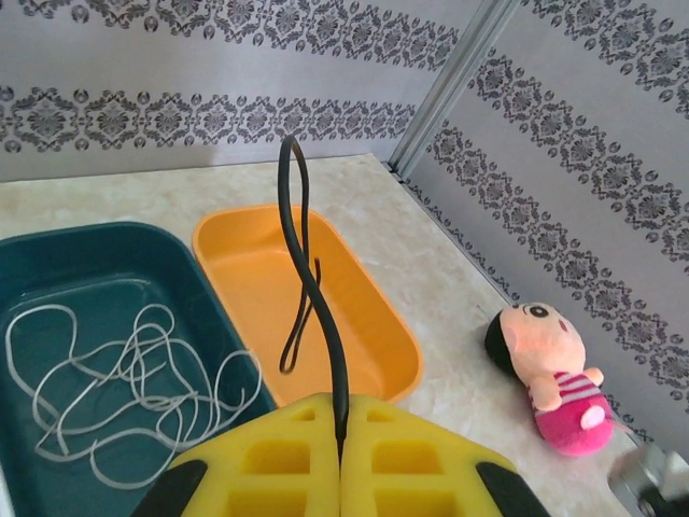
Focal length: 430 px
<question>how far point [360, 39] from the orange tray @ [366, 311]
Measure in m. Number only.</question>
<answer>0.361</answer>
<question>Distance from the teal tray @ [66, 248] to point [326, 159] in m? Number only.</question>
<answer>0.438</answer>
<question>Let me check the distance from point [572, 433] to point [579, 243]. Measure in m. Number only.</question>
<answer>0.300</answer>
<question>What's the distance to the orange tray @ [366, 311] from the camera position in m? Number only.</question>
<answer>0.456</answer>
